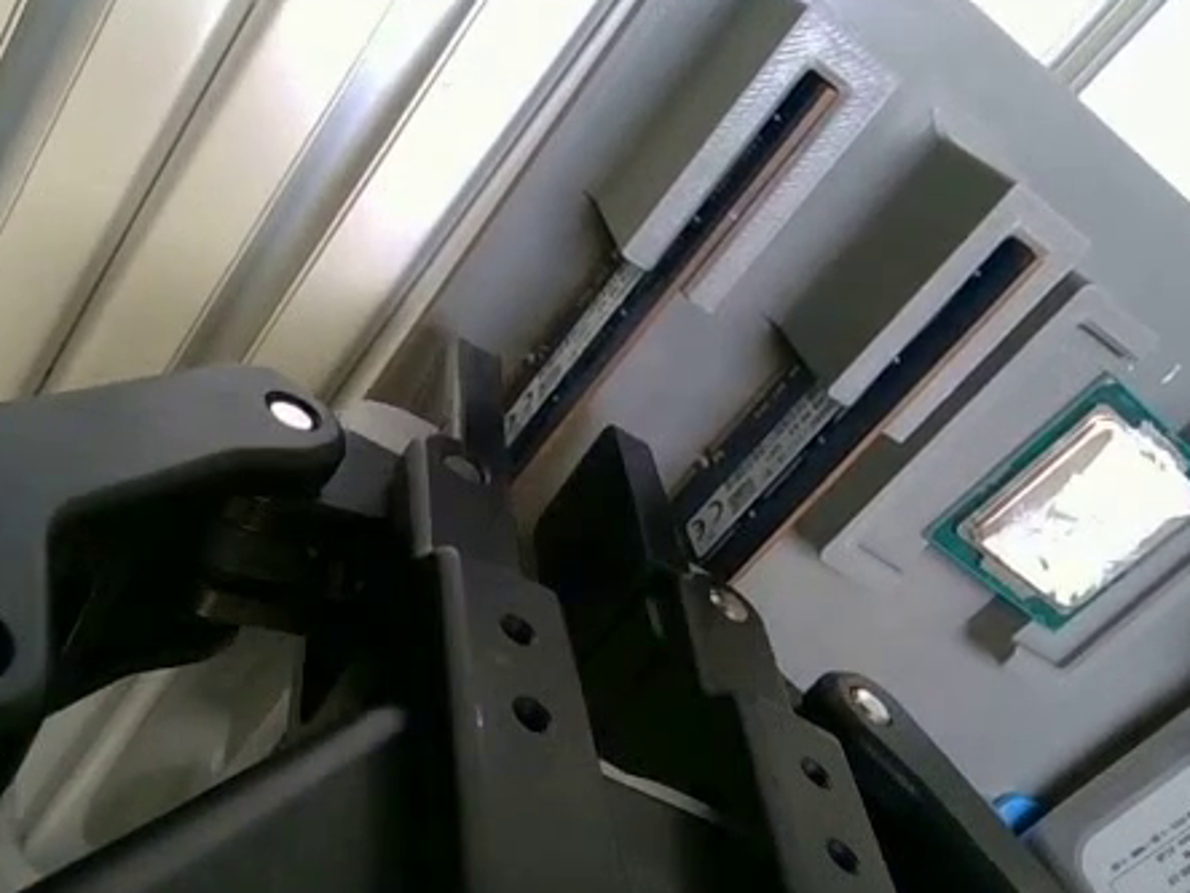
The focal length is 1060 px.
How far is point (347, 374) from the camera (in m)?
0.168
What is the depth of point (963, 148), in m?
0.142
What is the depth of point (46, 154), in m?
0.147
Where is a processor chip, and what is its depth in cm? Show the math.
Pixel: (1105, 486)
Edges: (988, 586), (1170, 432)
Apparent span = √((1170 − 988)² + (586 − 432)²) = 238 px
True span ≈ 3.7 cm
Distance = focal length × true span ÷ apparent span = 1060 × 3.7 ÷ 238 = 16.5 cm
